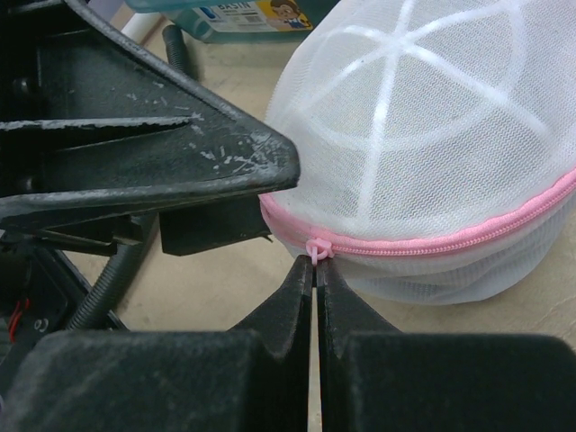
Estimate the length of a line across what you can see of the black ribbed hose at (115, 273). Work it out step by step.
Actual span ≈ 2.7 cm
Edges: (105, 267), (131, 283)
Span in the image = sqrt((131 - 105)^2 + (283 - 267)^2) = 31 px
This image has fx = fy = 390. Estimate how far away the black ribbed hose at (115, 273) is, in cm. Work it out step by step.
Distance = focal length * actual span / span in the image = 390 * 2.7 / 31 = 34.0 cm
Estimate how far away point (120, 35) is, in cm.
11.5
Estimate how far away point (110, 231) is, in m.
0.156
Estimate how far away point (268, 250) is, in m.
0.318
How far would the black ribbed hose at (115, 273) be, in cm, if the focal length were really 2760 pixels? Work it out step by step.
Distance = focal length * actual span / span in the image = 2760 * 2.7 / 31 = 240.4 cm
